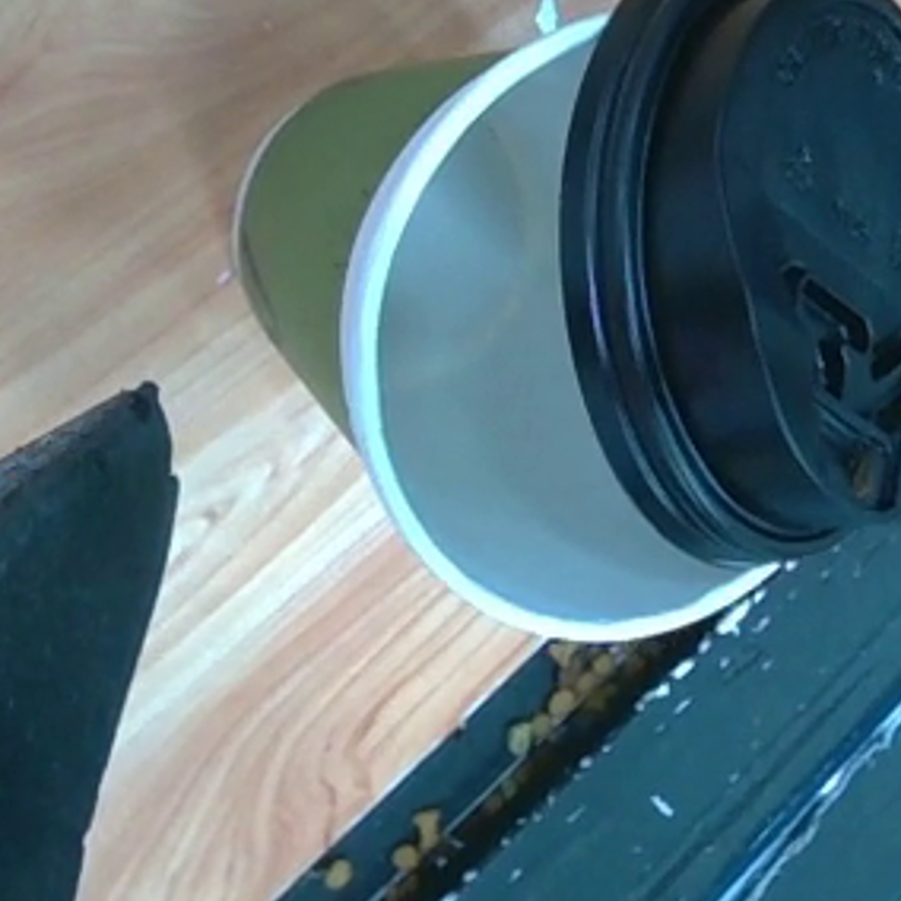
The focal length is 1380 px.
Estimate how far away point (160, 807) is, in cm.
28.3
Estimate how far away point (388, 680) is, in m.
0.304
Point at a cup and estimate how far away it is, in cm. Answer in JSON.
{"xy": [601, 242], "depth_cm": 16.9}
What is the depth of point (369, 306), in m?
0.167
